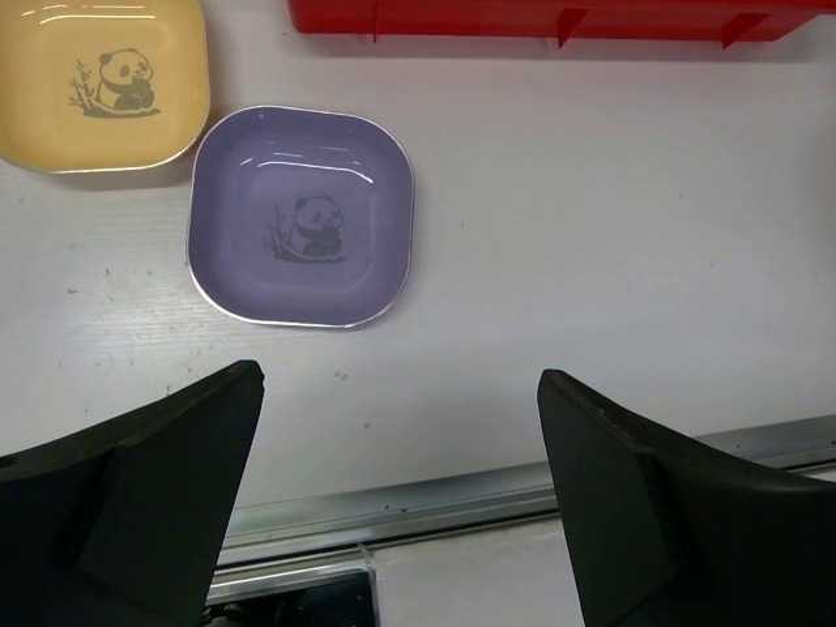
Q: Which side edge, left or right, would the yellow dish located at (x=106, y=81) leave the frame through if it took the shortest horizontal path out?
(A) left (B) right
A: (A) left
Q: Suppose the image is cut in two down the middle and only the right piece is saved. Is the part of the yellow dish located at (x=106, y=81) in the saved piece?
(A) yes (B) no
A: (B) no
